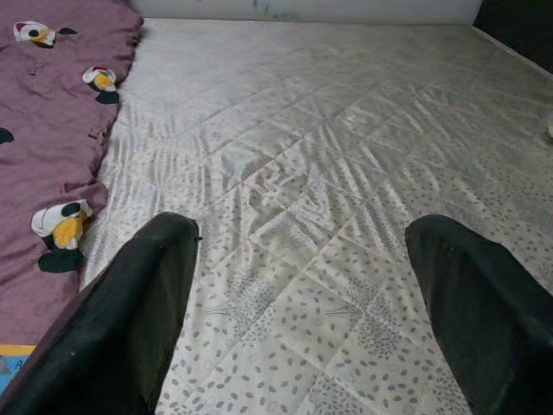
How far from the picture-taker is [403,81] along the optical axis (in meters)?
0.935

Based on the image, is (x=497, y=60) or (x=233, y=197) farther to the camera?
(x=497, y=60)

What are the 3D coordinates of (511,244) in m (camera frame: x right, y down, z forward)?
(0.361, 0.059, 0.543)

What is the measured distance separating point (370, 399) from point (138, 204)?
0.414 metres

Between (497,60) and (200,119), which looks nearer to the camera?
(200,119)

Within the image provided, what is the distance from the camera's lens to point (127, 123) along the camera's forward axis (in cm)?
70.4

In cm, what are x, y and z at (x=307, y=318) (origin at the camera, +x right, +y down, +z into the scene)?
(3.7, 13.7, 43.0)

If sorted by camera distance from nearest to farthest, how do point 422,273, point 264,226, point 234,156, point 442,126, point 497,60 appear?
point 422,273 → point 264,226 → point 234,156 → point 442,126 → point 497,60

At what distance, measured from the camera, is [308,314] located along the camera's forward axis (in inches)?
17.11

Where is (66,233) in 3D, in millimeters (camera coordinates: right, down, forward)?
(-280, 37, 466)

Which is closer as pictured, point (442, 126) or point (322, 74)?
point (442, 126)

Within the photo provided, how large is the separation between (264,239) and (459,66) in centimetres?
89.5

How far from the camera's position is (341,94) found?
855 millimetres

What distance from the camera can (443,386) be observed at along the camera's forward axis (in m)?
0.384

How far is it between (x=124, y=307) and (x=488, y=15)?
1.556 meters

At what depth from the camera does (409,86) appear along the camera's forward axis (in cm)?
92.1

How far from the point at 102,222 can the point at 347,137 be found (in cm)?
47.8

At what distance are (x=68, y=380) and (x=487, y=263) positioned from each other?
0.078 metres

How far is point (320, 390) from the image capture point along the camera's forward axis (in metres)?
0.374

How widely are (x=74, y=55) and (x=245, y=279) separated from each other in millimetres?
725

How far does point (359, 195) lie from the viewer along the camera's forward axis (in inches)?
23.47

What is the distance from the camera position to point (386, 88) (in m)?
0.898

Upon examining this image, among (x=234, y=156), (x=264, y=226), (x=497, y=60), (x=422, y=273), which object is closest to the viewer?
(x=422, y=273)
